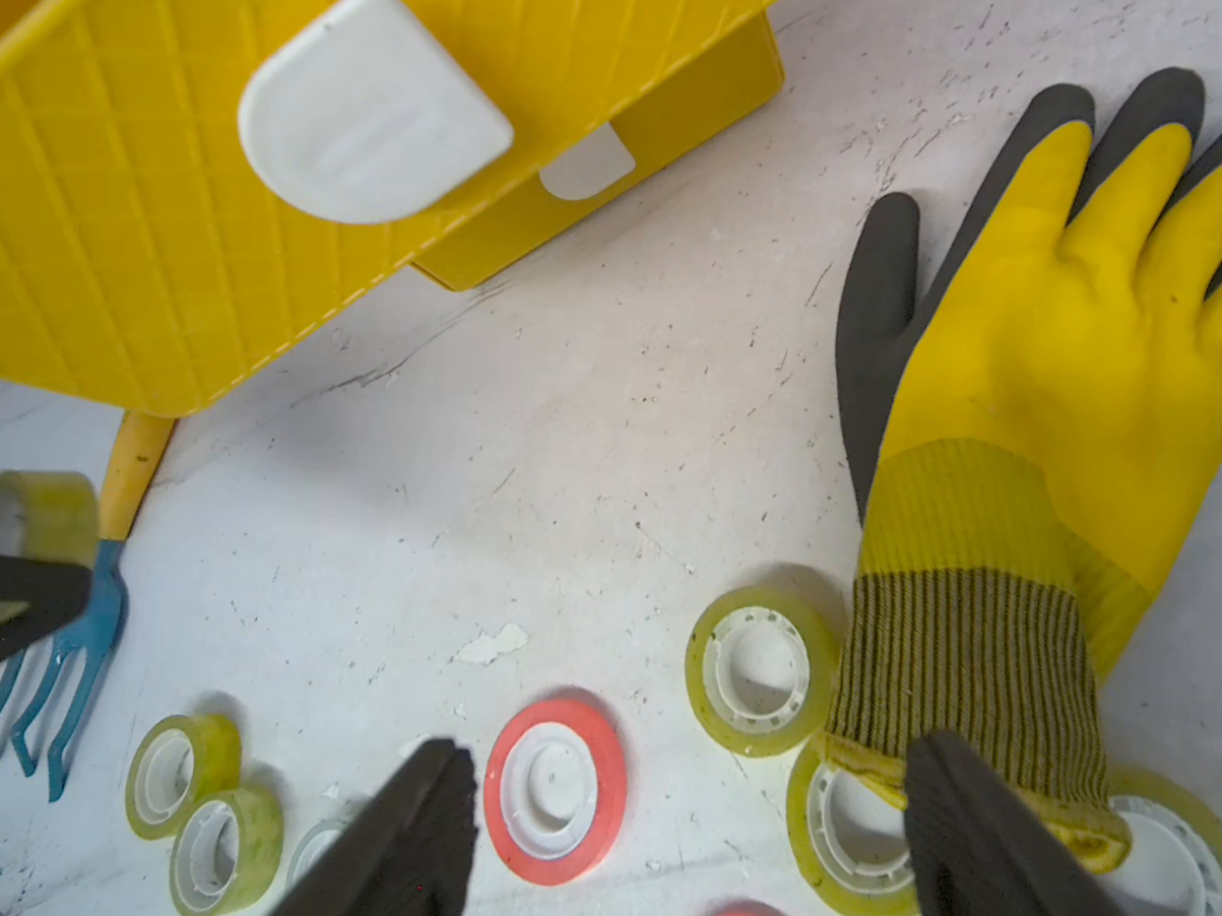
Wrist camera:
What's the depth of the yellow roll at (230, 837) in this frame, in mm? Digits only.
293
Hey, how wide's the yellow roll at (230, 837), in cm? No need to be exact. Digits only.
5
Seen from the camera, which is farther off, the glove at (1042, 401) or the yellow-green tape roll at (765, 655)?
yellow-green tape roll
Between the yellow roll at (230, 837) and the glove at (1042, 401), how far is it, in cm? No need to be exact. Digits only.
36
